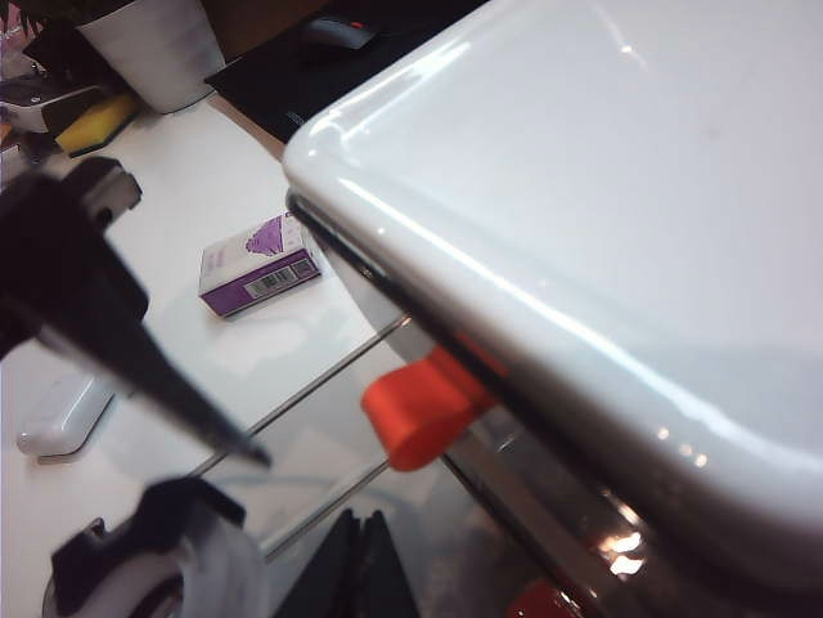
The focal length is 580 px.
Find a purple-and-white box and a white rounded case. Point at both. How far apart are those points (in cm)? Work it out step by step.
Purple-and-white box: pixel (259, 269), depth: about 36.8 cm
White rounded case: pixel (64, 412), depth: about 34.7 cm
Gap across the image: about 13.9 cm
Depth gap = 36.8 - 34.7 = 2.1 cm
Total distance = sqrt(gap across the image^2 + depth gap^2) = sqrt(13.9^2 + 2.1^2) = 14.1 cm
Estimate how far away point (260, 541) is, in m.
0.255
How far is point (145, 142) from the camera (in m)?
0.744
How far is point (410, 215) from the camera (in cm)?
9.6
